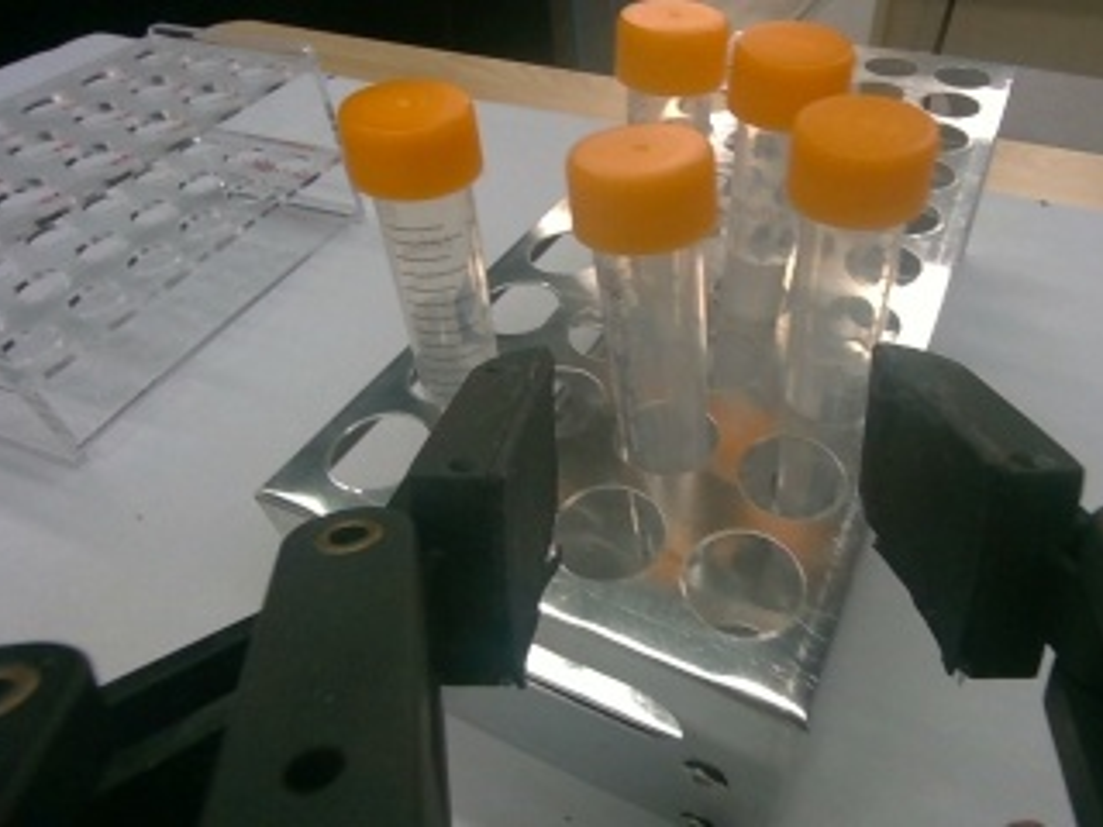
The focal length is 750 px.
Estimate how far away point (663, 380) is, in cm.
12.1
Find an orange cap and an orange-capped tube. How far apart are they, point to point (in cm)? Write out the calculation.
Orange cap: pixel (408, 118), depth: about 11.2 cm
Orange-capped tube: pixel (639, 167), depth: about 9.7 cm
Gap across the image: about 3.7 cm
Depth gap = 11.2 - 9.7 = 1.5 cm
Distance = sqrt(gap across the image^2 + depth gap^2) = sqrt(3.7^2 + 1.5^2) = 4.0 cm
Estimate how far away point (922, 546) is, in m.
0.090
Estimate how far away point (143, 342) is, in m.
0.268
